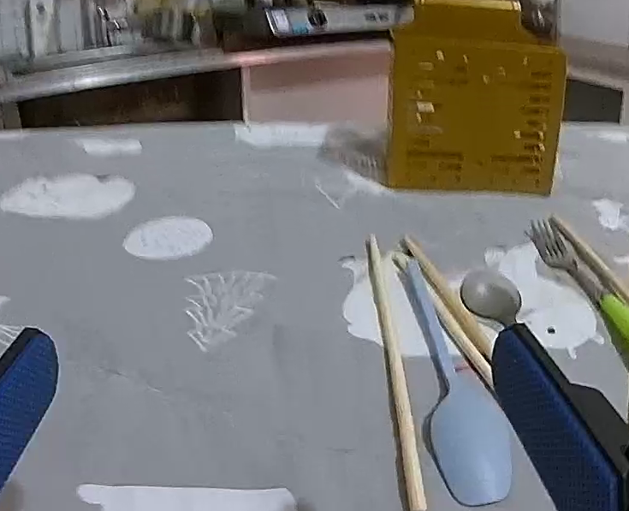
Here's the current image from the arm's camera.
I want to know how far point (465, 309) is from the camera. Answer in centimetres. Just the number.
29.0
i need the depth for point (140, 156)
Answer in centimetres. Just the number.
51.0
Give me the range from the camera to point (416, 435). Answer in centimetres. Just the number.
21.4
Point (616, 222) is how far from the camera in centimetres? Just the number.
39.0
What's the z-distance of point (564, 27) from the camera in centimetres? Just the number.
188.0
